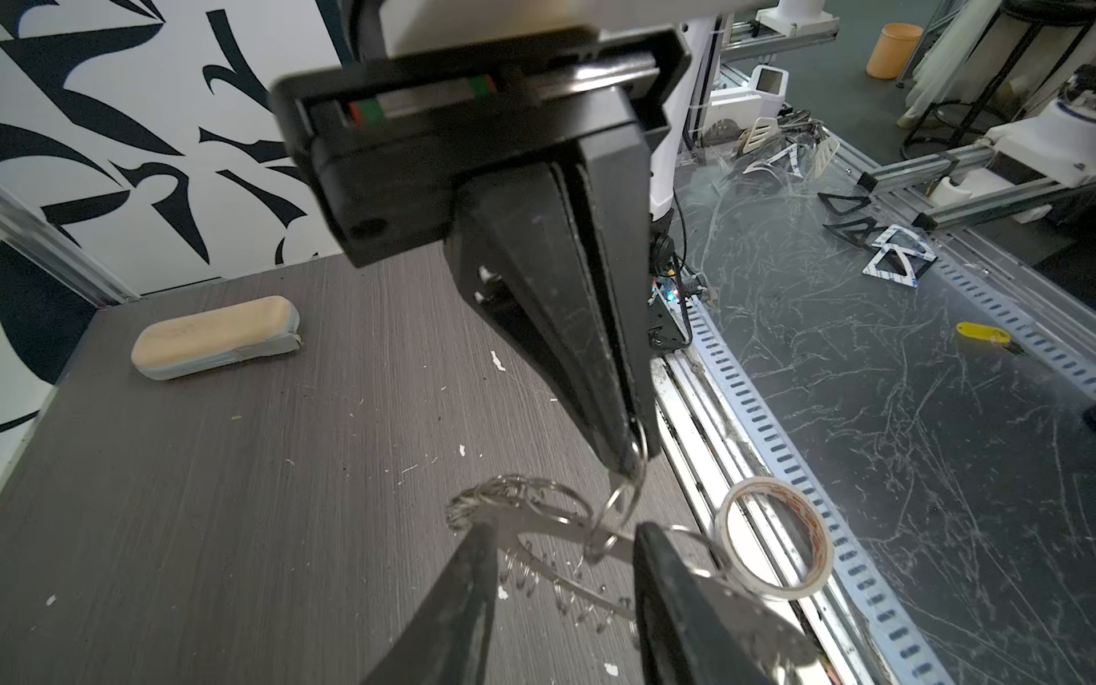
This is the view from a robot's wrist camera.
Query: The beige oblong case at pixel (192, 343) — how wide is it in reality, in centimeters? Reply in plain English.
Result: In reality, the beige oblong case at pixel (192, 343) is 7.0 cm wide.
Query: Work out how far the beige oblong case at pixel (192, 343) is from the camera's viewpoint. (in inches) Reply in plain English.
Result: The range from the camera to the beige oblong case at pixel (192, 343) is 18.5 in.
